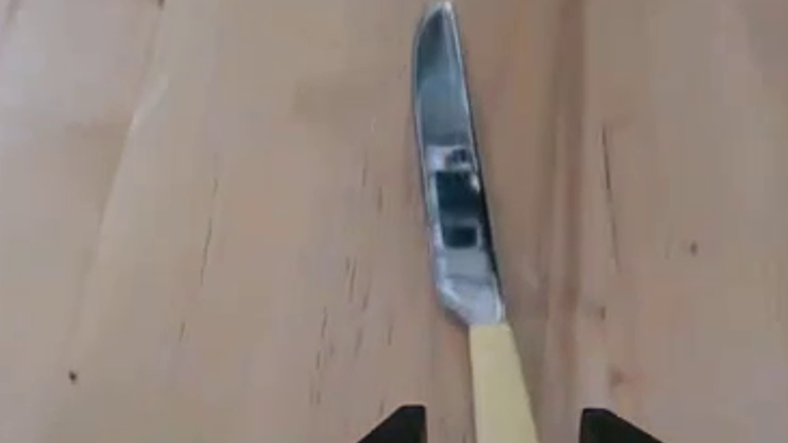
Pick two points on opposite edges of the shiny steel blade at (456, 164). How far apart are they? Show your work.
Real size ~ 1.5 cm
Opposite edges: (421, 170), (477, 161)
Size in pixels = sqrt((477 - 421)**2 + (170 - 161)**2) = 57 px
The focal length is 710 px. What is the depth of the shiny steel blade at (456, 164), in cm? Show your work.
Depth = focal length * real size / size in pixels = 710 * 1.5 / 57 = 18.7 cm
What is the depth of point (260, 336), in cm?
17.5
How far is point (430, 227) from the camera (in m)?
0.181
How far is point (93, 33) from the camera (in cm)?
21.1
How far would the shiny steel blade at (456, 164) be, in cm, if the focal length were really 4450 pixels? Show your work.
Depth = focal length * real size / size in pixels = 4450 * 1.5 / 57 = 117.1 cm
